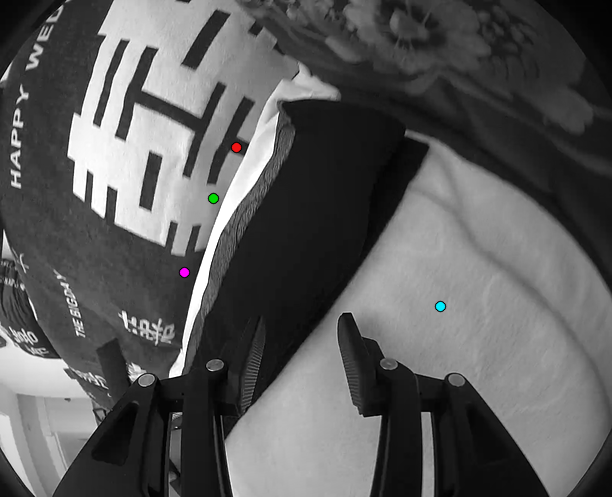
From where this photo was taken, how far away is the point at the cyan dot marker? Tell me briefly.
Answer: The depth is 104 mm.
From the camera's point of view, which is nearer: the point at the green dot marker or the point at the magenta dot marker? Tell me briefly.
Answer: The point at the green dot marker is closer.
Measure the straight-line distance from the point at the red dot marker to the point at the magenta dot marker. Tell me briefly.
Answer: Best guess: 226 mm.
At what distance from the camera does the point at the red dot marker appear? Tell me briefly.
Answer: Estimated at 257 mm.
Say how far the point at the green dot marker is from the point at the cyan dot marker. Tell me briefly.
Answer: Just about 290 mm.
